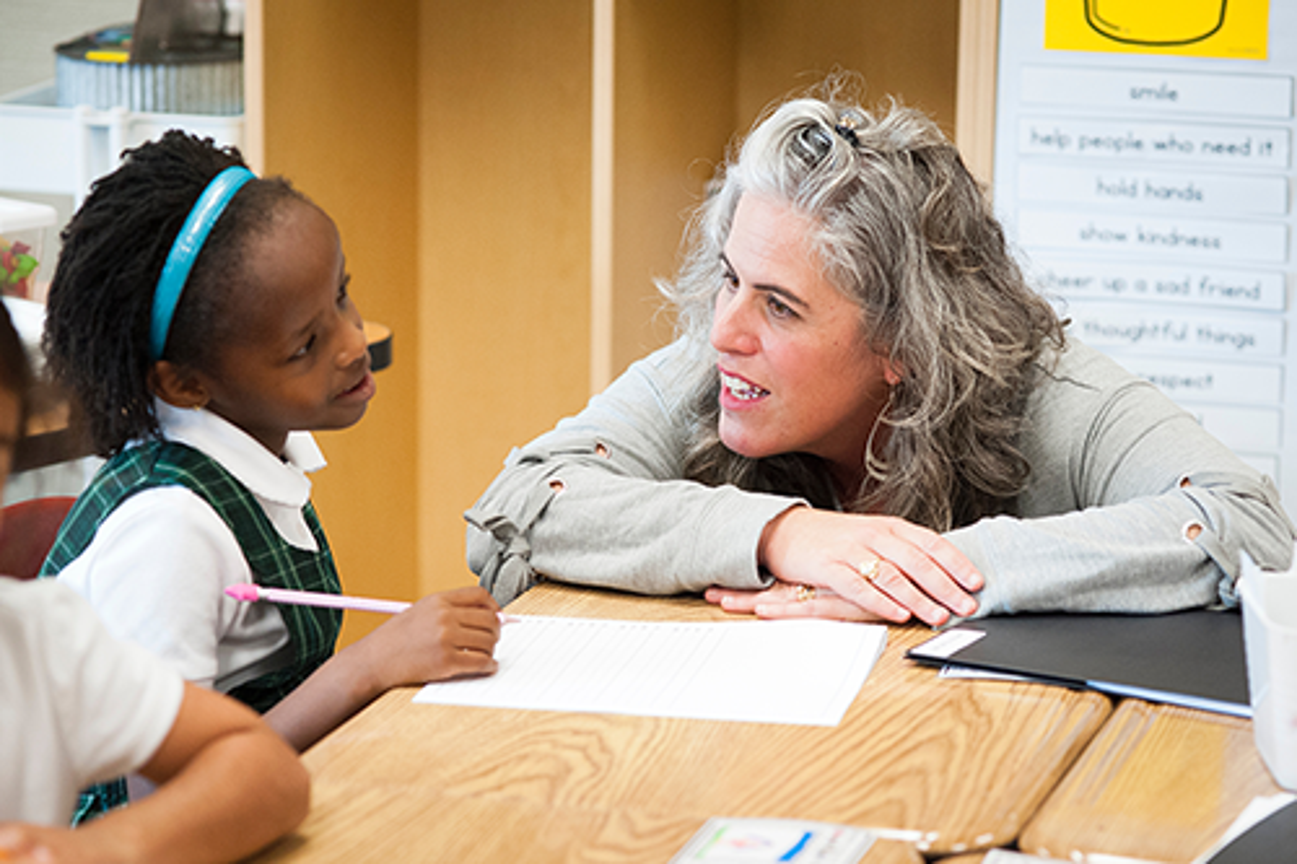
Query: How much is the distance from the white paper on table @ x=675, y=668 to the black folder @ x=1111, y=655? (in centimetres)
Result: 25.1 centimetres
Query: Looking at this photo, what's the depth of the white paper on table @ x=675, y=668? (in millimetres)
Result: 1185 millimetres
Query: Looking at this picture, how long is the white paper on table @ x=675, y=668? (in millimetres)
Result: 258 millimetres
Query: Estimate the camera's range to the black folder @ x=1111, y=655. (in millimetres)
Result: 1203 millimetres
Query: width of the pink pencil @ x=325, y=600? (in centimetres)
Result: 0.6 centimetres
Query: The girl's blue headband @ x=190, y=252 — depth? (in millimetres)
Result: 1248 millimetres
